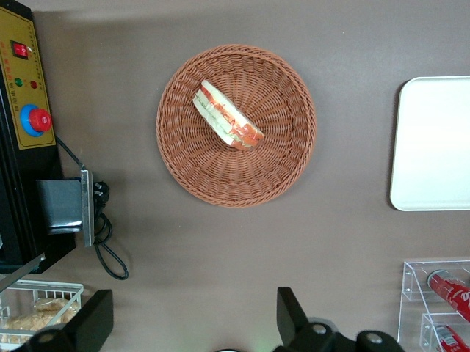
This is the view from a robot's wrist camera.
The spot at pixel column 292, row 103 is 25 mm above the work surface.
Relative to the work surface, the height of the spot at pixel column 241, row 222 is 0 mm.
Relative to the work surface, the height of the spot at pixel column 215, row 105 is 82 mm.
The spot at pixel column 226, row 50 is 54 mm above the work surface.
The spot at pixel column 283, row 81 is 37 mm above the work surface.
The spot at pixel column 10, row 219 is 144 mm above the work surface.
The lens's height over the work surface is 576 mm.
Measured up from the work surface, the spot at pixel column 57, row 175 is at 17 mm.
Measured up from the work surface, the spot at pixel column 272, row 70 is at 40 mm.
